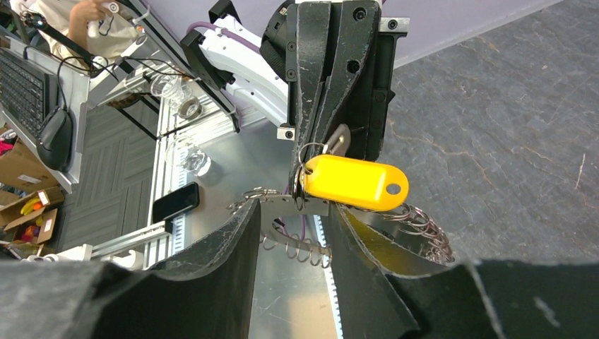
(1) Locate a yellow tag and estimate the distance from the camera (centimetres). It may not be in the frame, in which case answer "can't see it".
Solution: (353,181), 13.3 cm
